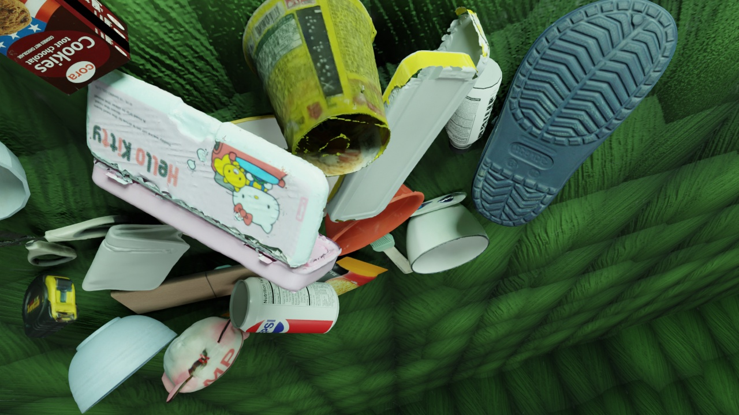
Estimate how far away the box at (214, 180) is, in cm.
39.3
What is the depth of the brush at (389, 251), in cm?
83.1
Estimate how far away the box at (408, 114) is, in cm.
46.1
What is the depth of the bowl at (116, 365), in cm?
73.3
